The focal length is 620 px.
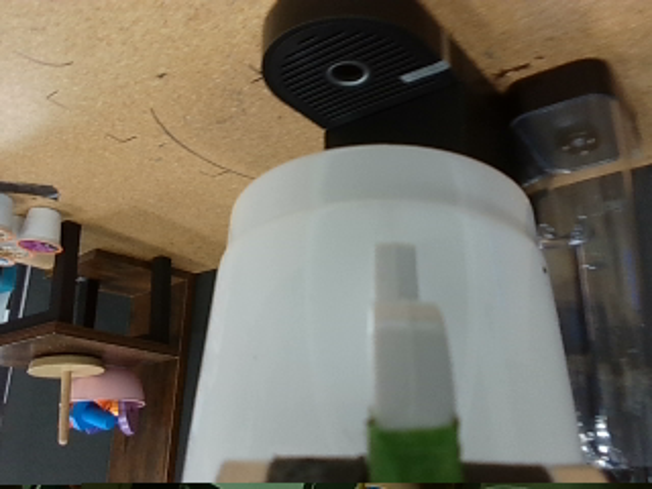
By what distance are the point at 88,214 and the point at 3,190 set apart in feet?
0.328

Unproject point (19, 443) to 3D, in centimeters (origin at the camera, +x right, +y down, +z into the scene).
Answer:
(-54.9, 34.6, 108.4)

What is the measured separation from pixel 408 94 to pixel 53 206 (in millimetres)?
486

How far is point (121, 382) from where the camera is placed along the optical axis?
34.95 inches

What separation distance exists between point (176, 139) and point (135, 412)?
20.45 inches

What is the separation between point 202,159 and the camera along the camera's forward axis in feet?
2.016

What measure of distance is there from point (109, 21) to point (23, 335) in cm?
46.7

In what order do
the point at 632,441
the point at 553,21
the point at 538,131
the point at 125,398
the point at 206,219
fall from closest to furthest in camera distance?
1. the point at 632,441
2. the point at 553,21
3. the point at 538,131
4. the point at 206,219
5. the point at 125,398

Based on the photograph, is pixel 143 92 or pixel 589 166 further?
pixel 143 92

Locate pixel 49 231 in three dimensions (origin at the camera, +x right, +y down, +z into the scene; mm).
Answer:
(-335, -14, 733)

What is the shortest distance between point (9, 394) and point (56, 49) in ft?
2.856

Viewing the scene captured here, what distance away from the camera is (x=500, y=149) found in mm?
461

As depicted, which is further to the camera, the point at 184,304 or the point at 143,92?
the point at 184,304

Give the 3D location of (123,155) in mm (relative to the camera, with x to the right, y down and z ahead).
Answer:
(-208, -85, 610)

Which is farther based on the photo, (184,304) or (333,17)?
(184,304)

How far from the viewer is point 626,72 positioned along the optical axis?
1.542 ft

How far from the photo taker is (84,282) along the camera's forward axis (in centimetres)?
99.5

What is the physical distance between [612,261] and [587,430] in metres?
0.112

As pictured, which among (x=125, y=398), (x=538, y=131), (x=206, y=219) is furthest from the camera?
(x=125, y=398)

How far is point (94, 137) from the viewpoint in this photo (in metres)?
0.577

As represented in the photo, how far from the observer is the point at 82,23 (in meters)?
0.425

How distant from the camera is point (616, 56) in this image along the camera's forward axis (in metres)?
0.451

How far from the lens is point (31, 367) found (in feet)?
2.659
